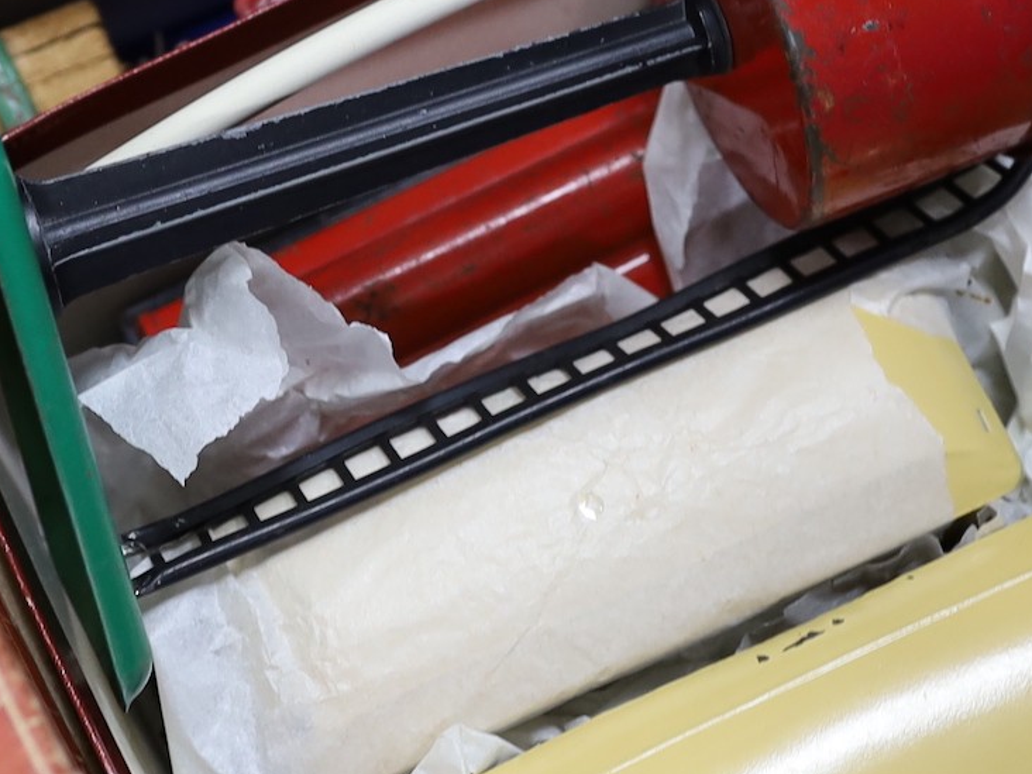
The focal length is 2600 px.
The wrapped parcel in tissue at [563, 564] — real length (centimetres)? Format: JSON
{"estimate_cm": 12.8}

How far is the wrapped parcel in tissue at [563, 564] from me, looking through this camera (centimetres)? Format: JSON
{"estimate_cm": 37.5}

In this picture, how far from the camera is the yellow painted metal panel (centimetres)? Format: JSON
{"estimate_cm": 36.1}

